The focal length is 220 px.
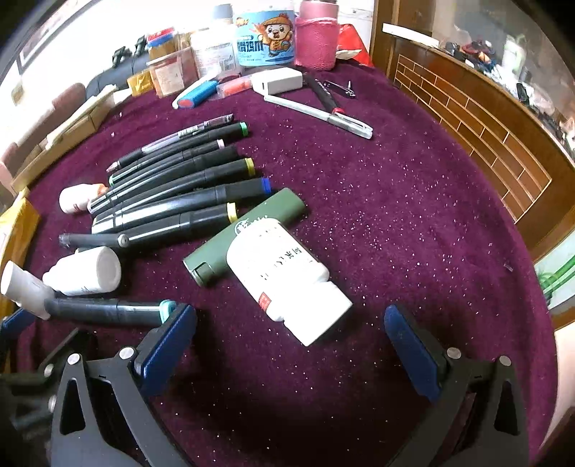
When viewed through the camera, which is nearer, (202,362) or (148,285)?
(202,362)

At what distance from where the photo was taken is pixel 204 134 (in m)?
0.18

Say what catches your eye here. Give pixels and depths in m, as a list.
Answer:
- counter [413, 223]: 0.140 m
- green case [219, 249]: 0.119 m
- pill bottle [288, 284]: 0.087 m

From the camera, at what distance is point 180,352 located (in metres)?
0.08

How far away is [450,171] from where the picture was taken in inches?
5.89

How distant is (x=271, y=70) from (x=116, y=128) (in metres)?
0.27

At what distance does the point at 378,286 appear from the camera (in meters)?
0.12

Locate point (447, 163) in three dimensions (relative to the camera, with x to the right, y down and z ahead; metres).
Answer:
(0.143, -0.071, 0.152)

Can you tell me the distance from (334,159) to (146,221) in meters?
0.15

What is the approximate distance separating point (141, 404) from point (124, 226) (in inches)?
5.23

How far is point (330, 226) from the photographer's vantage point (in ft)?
0.46

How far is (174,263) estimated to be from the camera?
0.418 ft

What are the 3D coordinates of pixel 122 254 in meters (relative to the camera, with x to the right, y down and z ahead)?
(-0.116, 0.008, 0.122)

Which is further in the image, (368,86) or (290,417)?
(368,86)

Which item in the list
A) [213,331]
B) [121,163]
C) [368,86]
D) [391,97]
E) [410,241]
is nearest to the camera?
[213,331]

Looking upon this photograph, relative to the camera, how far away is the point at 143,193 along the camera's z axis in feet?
0.47

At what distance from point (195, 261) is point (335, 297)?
3.05 inches

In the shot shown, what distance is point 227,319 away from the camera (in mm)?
111
